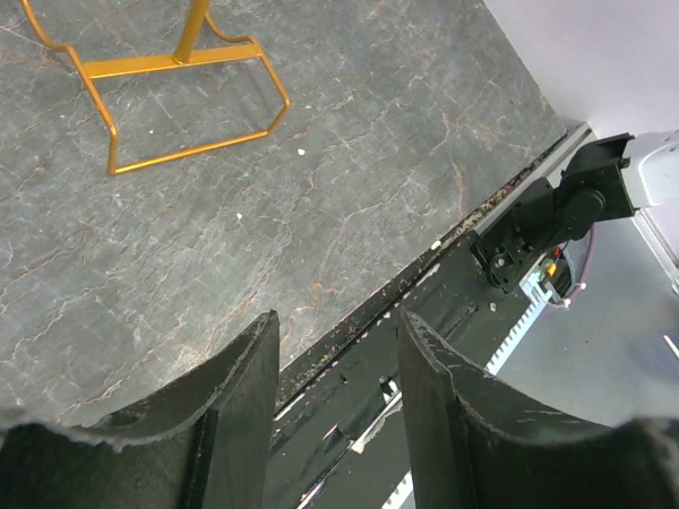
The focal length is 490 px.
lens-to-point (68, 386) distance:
12.3 inches
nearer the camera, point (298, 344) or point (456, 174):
point (298, 344)
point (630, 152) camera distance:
18.3 inches
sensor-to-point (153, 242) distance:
14.6 inches
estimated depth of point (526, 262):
22.6 inches
